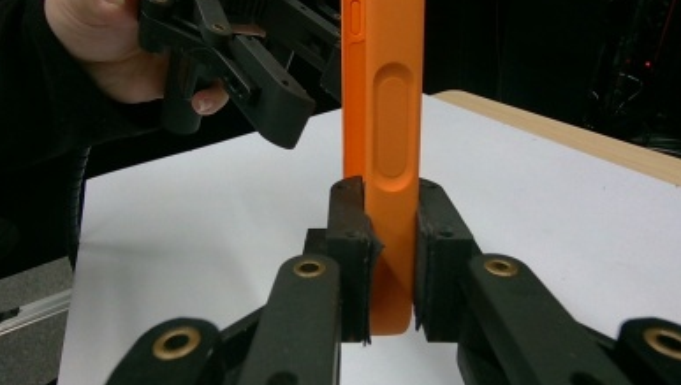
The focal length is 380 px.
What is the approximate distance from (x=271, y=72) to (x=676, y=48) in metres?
2.08

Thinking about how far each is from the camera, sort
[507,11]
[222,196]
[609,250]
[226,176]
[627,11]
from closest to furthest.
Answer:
1. [609,250]
2. [222,196]
3. [226,176]
4. [507,11]
5. [627,11]

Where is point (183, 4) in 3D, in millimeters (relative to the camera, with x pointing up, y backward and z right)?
(83, -168, -69)

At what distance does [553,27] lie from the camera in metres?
1.45

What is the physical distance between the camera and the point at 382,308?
0.09 metres

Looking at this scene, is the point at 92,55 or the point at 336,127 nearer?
the point at 92,55

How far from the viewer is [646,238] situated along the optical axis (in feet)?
0.93

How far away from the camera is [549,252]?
0.28 meters

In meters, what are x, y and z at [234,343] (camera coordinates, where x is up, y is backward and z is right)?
(-0.026, -0.066, -0.018)

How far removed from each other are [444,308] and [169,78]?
207 millimetres

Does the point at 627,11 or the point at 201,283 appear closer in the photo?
the point at 201,283

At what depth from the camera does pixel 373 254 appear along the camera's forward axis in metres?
0.08

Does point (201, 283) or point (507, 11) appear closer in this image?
point (201, 283)

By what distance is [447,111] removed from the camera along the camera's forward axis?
0.55 meters

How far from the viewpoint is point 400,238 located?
89 millimetres

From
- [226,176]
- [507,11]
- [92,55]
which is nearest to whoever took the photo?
[92,55]

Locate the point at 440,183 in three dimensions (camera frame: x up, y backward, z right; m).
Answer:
(0.009, -0.386, 0.102)

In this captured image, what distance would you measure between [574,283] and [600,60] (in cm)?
176.0

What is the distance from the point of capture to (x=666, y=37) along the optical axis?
1575 mm

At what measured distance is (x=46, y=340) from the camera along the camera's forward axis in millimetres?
995

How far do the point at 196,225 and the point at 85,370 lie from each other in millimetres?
150

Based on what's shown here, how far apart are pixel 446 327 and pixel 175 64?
8.01 inches

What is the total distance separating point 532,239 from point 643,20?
191.7 centimetres
